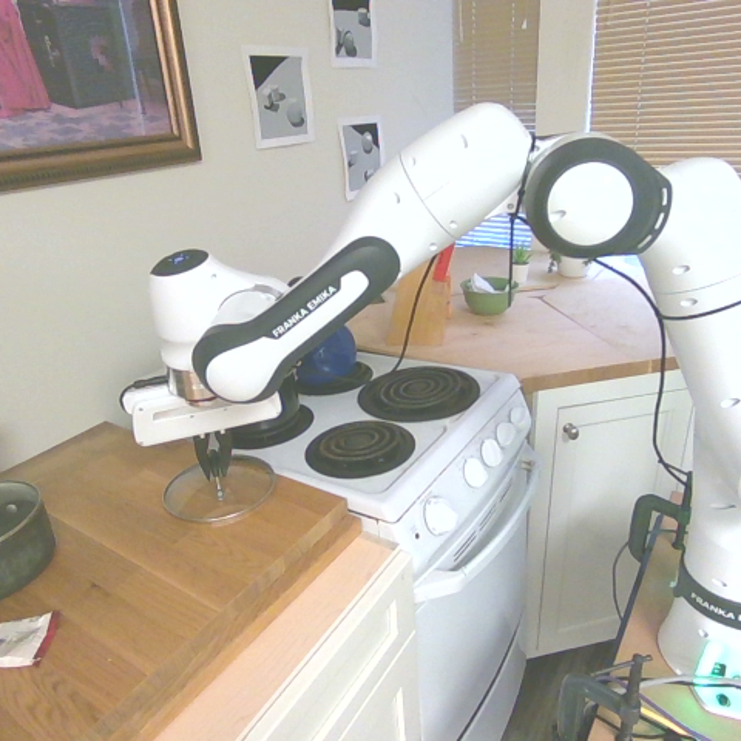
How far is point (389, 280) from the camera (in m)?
0.617
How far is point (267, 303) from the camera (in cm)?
70.4
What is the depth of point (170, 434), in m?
0.826
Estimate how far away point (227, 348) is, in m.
0.639
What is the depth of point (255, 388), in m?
0.658
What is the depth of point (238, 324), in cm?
65.0
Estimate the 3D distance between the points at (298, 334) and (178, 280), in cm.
16.6
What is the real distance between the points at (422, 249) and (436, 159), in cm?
8.8
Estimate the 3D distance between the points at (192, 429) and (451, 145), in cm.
49.8
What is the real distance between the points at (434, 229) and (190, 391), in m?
0.368
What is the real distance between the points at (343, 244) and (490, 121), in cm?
18.0
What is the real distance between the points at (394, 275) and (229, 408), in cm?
33.8
